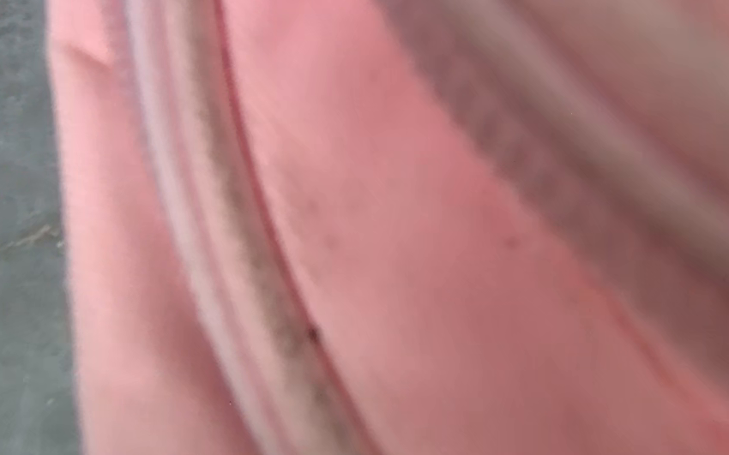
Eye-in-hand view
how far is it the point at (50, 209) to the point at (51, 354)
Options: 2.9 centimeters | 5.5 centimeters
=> 2.9 centimeters
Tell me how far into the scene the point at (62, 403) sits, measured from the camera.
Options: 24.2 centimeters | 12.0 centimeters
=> 12.0 centimeters
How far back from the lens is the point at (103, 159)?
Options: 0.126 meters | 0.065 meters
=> 0.126 meters
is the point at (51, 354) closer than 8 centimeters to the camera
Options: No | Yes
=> No
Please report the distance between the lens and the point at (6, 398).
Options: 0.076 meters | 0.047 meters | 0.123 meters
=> 0.123 meters
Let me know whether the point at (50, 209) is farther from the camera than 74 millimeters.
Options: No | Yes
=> Yes
